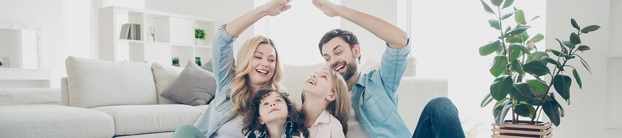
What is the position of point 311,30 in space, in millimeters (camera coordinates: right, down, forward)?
(9, -508, 5031)

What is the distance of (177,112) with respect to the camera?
2.66m

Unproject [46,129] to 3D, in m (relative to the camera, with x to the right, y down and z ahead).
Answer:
(-1.43, 0.33, 2.06)

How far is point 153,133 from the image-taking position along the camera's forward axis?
8.39 feet

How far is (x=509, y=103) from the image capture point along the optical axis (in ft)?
8.25

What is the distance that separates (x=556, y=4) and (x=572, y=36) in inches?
20.6

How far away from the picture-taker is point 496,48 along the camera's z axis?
8.29 feet

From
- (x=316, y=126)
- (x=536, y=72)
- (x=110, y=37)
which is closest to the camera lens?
(x=316, y=126)

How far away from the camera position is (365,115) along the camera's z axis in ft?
4.64

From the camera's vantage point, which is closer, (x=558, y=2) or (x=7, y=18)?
(x=558, y=2)

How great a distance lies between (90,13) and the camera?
702cm

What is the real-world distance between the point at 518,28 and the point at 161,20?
14.8 feet

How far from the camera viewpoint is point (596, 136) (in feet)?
8.80

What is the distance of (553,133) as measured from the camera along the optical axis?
2832mm

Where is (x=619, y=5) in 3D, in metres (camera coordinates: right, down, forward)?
(2.08, -0.43, 2.57)

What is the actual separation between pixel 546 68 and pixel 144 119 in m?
2.55

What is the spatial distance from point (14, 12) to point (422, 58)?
604cm

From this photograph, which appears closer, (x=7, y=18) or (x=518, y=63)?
(x=518, y=63)

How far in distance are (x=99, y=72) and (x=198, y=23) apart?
314 cm

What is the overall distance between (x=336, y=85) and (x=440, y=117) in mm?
358

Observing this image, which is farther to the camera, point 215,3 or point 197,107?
point 215,3

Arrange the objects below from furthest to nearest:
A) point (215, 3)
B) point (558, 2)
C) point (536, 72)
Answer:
point (215, 3)
point (558, 2)
point (536, 72)

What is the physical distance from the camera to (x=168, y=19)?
5.22 m
